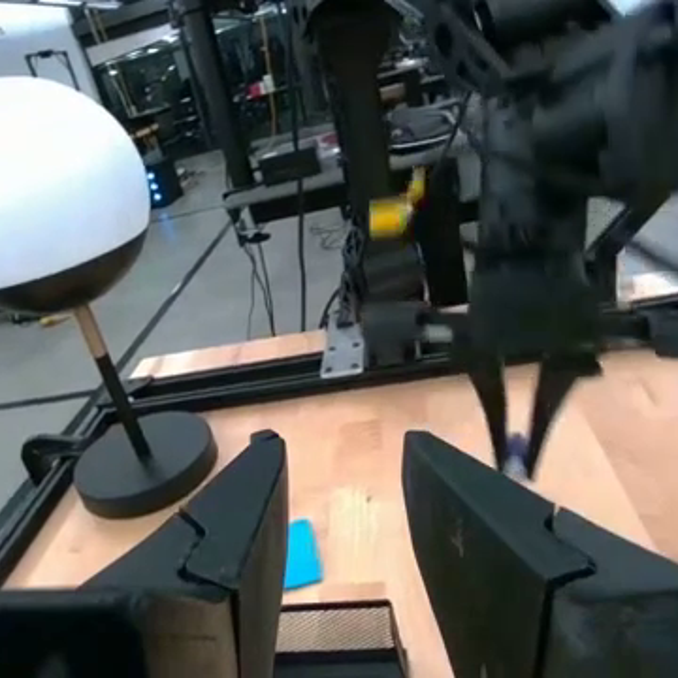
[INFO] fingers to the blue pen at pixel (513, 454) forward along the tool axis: 8.8 in
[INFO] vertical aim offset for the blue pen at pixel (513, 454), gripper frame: down: 5.1 in
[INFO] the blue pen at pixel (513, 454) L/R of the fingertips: right
